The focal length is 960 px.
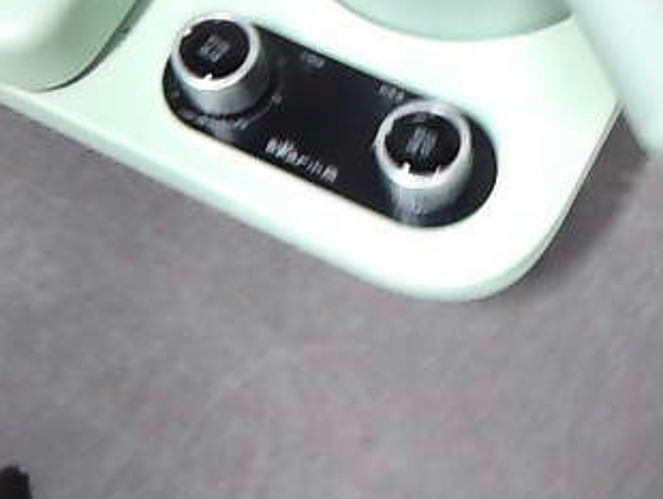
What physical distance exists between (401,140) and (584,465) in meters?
0.139

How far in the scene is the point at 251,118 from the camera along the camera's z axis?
0.361 m

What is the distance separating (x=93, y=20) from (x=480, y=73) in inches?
5.77

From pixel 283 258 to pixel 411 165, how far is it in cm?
9.2

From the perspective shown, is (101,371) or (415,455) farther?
(101,371)

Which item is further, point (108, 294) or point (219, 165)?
point (108, 294)

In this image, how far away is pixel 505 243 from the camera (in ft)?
1.090

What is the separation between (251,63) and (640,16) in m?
0.135

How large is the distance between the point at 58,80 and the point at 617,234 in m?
0.227

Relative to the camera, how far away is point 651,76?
27.6cm

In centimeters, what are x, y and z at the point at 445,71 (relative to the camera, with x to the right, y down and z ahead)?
(4.3, -6.6, 35.9)

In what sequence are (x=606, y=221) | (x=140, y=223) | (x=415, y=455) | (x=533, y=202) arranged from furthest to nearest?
(x=140, y=223) → (x=606, y=221) → (x=415, y=455) → (x=533, y=202)

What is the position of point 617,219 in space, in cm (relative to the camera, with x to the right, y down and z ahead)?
(11.5, -1.2, 38.7)

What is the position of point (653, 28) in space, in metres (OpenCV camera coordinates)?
(0.094, -0.064, 0.280)

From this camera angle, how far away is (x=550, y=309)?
0.378 m

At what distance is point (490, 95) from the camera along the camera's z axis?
353 millimetres

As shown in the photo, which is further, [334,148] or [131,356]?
[131,356]

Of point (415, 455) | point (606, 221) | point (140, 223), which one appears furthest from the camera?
point (140, 223)

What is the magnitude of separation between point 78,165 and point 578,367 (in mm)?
230

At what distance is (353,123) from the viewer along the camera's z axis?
0.354 m

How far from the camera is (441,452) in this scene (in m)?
0.363

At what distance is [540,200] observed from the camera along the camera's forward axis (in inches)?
13.24

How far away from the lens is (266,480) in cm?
36.8
